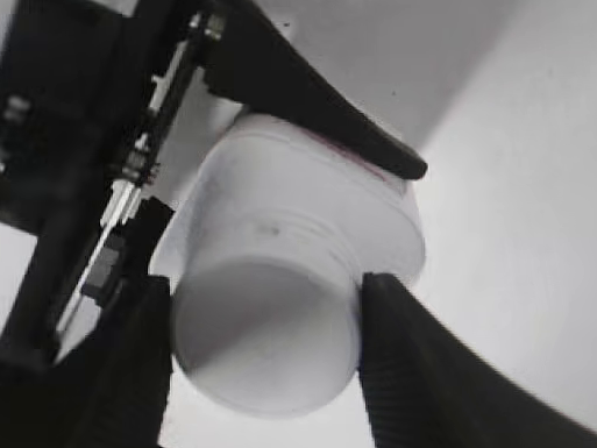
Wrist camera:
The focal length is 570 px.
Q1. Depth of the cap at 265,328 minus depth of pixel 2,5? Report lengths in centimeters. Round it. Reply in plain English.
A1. The range offset of the cap at 265,328 beyond pixel 2,5 is 4cm.

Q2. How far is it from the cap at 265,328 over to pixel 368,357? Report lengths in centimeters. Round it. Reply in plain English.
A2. In the real scene, the cap at 265,328 and pixel 368,357 are separated by 2cm, point to point.

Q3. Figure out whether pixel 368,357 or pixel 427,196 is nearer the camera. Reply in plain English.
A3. Looking at pixel 427,196 and pixel 368,357, the camera sits closer to pixel 368,357.

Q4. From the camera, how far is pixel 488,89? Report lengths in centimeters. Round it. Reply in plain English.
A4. The image puts pixel 488,89 at a depth of 21cm.

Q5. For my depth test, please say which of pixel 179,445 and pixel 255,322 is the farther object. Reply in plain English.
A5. Measured from the camera, the farther of pixel 179,445 and pixel 255,322 is pixel 179,445.

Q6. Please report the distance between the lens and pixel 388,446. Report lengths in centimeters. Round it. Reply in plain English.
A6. Along the camera's viewing axis, pixel 388,446 is 10cm out.

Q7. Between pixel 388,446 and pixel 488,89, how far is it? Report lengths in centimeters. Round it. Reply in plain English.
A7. Taking depth into account, pixel 488,89 and pixel 388,446 are 14cm apart.

